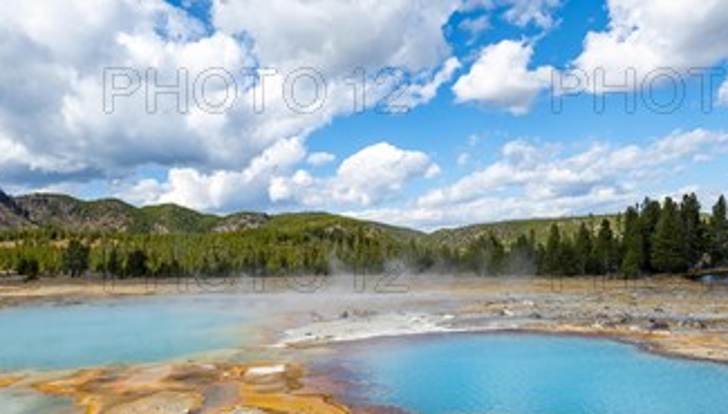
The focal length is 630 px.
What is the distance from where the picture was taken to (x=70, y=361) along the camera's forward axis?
29877 mm

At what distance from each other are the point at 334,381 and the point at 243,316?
26.6 meters

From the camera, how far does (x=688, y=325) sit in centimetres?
3883

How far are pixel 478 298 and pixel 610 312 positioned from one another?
52.4ft

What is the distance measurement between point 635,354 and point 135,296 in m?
55.7

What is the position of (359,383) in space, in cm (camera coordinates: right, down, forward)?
(-21, 695, 2415)

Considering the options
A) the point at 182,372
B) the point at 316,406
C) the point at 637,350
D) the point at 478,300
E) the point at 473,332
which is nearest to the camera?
the point at 316,406

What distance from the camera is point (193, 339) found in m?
37.3

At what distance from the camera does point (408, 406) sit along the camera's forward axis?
2104cm

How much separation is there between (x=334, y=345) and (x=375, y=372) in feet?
21.8

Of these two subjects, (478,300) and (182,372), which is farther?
(478,300)

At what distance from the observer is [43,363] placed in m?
29.2

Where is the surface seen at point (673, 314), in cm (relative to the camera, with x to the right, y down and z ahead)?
(2156, 777, 4554)

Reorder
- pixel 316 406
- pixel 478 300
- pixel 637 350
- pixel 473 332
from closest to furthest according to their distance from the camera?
pixel 316 406
pixel 637 350
pixel 473 332
pixel 478 300

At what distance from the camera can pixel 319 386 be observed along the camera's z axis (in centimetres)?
2349

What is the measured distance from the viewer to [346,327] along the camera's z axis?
38919mm

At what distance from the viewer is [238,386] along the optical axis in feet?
76.9

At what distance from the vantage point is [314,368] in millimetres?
26933

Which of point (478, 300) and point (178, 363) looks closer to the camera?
point (178, 363)

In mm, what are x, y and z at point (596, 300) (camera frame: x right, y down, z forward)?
(19916, 8359, 55571)

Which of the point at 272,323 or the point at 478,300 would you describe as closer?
the point at 272,323

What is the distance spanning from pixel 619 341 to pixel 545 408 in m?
15.6

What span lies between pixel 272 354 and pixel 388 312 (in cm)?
1984
